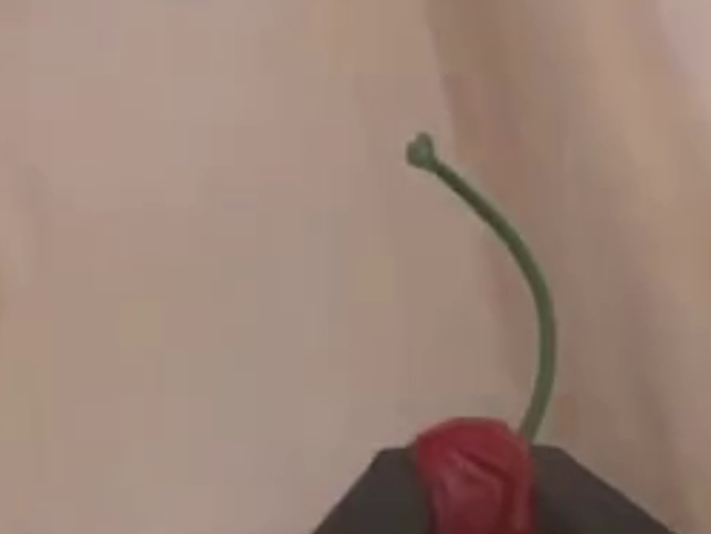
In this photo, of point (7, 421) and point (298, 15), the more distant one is point (298, 15).
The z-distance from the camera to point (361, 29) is 22.4 centimetres.
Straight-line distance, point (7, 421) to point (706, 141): 16.4 centimetres.
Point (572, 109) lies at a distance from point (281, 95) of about 6.7 centimetres.
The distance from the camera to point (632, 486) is 18.0 centimetres.
